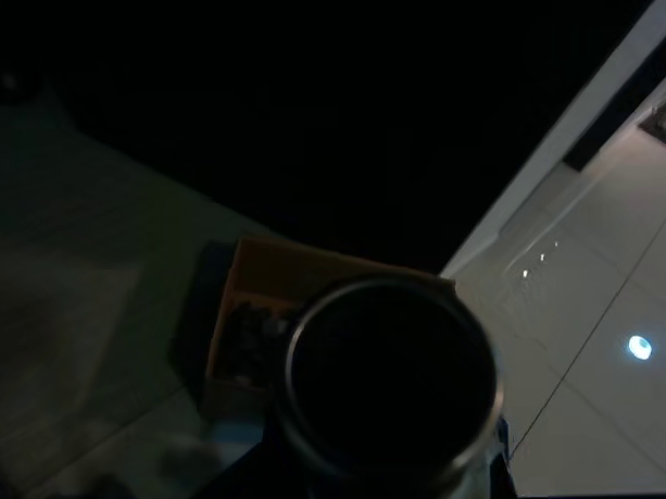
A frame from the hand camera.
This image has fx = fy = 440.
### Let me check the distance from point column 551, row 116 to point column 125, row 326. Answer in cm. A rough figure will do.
76 cm

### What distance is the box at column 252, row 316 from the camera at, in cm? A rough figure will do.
81 cm

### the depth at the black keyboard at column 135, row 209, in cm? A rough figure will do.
Not in view

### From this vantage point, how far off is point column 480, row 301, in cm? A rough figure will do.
103 cm

